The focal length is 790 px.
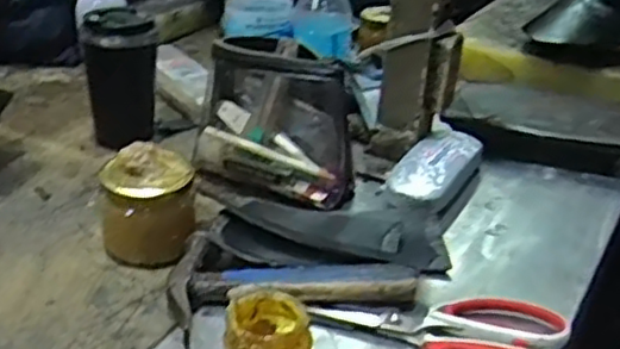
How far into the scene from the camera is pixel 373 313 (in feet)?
2.076

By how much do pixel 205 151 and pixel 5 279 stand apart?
258 mm

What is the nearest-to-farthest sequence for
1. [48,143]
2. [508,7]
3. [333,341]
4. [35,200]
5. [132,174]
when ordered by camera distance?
[333,341], [132,174], [35,200], [48,143], [508,7]

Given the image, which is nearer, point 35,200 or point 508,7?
point 35,200

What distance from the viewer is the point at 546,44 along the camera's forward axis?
105.1 centimetres

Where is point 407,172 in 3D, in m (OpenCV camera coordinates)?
(0.097, -0.002, 0.790)

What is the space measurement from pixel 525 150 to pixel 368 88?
202mm

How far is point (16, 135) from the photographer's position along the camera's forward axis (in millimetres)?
914

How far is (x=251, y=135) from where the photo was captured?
32.11 inches

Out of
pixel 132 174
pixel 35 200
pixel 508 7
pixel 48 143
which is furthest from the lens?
pixel 508 7

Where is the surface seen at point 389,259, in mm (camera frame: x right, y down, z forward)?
(68, 72, 676)

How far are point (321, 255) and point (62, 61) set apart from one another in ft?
2.083

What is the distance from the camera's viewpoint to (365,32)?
1.045 metres

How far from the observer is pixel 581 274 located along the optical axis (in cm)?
72.0

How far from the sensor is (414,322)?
0.625 m

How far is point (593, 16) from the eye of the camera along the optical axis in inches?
42.49

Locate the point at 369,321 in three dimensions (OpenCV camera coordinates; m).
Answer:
(0.047, 0.115, 0.621)

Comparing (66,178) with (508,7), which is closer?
(66,178)

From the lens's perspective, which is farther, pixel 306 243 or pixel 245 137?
pixel 245 137

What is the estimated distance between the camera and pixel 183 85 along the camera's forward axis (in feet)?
3.328

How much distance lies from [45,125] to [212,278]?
397 millimetres

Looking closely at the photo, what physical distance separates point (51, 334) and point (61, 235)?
150mm

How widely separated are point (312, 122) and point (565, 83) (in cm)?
41.8
